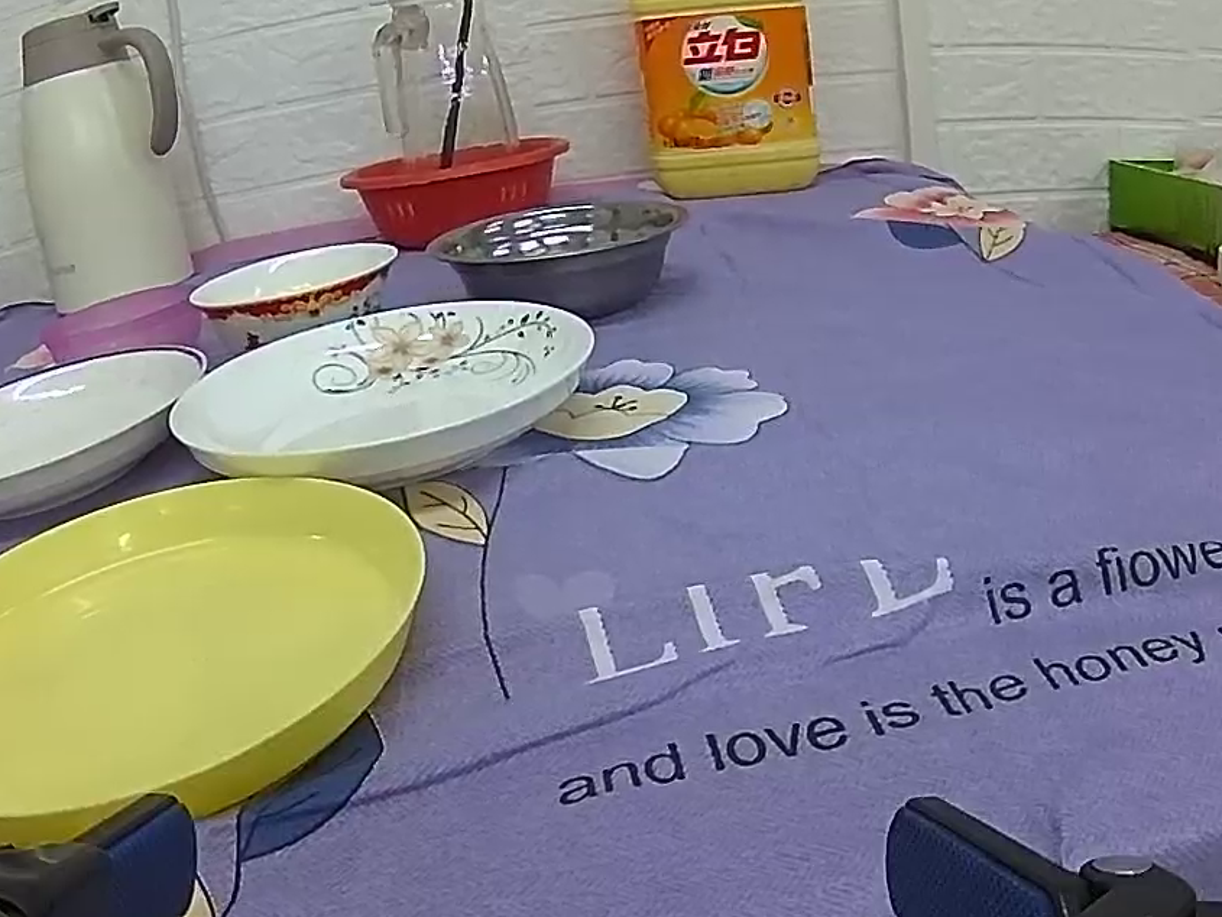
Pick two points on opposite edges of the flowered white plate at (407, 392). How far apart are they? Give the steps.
Actual size ≈ 17.1 cm
Edges: (174, 433), (585, 364)
Apparent size = √((585 - 174)² + (433 - 364)²) = 417 px
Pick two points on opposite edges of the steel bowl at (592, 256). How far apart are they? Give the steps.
Actual size ≈ 11.8 cm
Edges: (440, 260), (664, 260)
Apparent size = 664 - 440 = 224 px
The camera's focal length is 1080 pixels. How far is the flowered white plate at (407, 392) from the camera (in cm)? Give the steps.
Distance = focal length · actual size / apparent size = 1080 · 17.1 / 417 = 44.3 cm
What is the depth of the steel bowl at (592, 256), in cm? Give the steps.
Distance = focal length · actual size / apparent size = 1080 · 11.8 / 224 = 56.9 cm
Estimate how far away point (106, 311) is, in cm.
60.8
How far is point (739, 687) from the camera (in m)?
0.262
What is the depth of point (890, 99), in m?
0.940
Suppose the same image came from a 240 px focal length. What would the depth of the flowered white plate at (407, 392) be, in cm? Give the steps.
Distance = focal length · actual size / apparent size = 240 · 17.1 / 417 = 9.8 cm
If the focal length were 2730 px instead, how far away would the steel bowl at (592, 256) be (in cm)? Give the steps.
Distance = focal length · actual size / apparent size = 2730 · 11.8 / 224 = 143.8 cm
